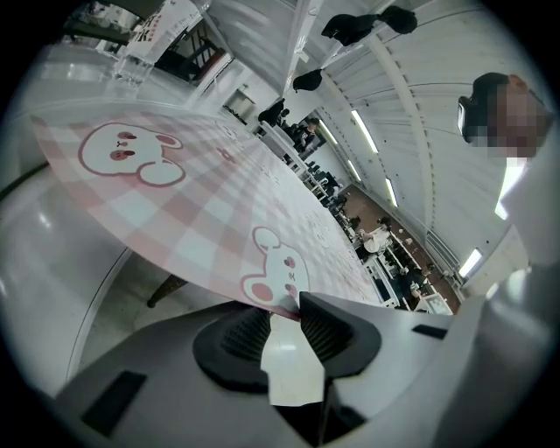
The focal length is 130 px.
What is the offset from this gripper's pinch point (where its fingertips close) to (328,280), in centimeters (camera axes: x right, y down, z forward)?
(6.0, 2.6, 6.7)

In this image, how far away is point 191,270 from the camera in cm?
6.7

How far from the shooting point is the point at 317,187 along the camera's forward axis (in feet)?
14.442

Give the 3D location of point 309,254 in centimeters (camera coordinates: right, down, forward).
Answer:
(4.0, 4.1, 18.5)

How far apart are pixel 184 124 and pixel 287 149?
133.4cm

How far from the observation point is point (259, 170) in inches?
9.92

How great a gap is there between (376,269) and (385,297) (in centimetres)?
49.7

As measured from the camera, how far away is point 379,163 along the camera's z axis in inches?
135.40

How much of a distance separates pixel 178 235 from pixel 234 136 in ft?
0.998

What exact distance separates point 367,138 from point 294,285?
12.895 ft

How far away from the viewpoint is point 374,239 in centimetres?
236.8

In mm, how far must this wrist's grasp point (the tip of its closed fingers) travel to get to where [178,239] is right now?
93

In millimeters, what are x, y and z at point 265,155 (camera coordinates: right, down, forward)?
(-54, -239, 413)

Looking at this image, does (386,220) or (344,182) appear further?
(344,182)

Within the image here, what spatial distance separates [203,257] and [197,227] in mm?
22

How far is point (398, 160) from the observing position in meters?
2.539

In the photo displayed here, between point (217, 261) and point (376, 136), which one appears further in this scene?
point (376, 136)

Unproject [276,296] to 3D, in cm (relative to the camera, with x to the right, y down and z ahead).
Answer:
(-0.4, 5.5, 9.7)

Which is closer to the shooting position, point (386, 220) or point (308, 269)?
point (308, 269)

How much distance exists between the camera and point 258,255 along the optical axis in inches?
4.28

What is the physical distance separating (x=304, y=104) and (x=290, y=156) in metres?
4.019

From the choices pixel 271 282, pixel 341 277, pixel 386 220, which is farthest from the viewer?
pixel 386 220

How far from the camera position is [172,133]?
0.333 ft

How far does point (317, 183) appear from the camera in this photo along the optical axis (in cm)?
430.7

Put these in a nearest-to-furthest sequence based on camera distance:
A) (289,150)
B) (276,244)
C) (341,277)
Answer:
(276,244) < (341,277) < (289,150)

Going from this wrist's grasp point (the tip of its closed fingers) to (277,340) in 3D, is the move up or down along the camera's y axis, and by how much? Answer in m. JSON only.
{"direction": "down", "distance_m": 0.709}

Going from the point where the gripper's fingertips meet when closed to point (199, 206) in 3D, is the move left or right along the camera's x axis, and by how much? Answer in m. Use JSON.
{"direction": "left", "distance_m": 0.072}
